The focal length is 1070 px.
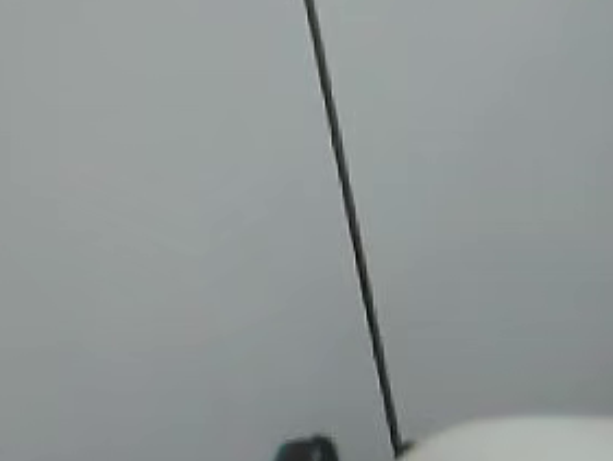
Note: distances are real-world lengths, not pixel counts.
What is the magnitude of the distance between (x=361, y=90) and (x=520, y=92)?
0.237 ft

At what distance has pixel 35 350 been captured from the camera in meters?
0.443

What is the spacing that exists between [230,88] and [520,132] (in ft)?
0.427

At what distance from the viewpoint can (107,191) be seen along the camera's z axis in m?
0.433

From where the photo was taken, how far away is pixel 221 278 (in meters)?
0.453

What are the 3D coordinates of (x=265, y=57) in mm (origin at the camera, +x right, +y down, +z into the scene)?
(-17, -70, 434)

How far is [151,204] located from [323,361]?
104 millimetres

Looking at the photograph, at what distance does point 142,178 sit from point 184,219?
0.95 inches

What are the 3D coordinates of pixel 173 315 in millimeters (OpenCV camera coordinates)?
(-56, 36, 452)

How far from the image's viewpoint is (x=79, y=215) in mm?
433

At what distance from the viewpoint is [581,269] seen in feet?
1.614

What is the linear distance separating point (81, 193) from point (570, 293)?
0.225 metres

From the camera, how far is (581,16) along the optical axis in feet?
1.516

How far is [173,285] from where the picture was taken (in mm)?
449

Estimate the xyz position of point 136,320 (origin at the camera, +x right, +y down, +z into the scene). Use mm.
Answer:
(-71, 37, 449)

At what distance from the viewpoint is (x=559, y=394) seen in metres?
0.505

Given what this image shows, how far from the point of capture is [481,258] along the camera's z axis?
479 mm

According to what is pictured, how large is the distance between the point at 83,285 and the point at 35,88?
81mm
